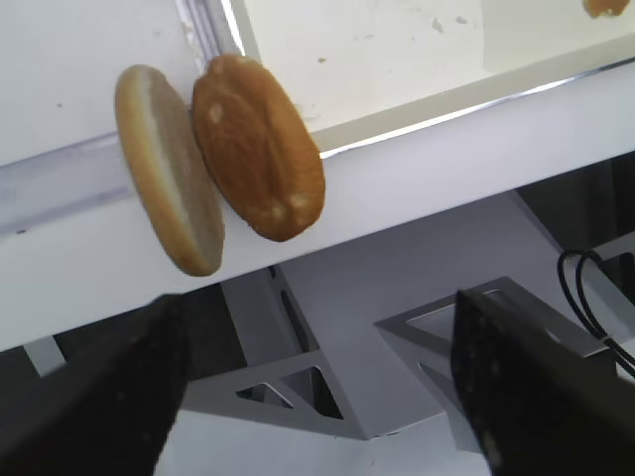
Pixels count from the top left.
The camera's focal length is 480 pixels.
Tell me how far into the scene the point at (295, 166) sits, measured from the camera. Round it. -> 8 inches
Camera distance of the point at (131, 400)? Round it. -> 3 inches
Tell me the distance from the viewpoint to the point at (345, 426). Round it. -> 16 inches
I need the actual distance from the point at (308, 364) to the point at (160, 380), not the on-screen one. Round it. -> 15 inches
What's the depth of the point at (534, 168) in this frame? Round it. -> 12 inches
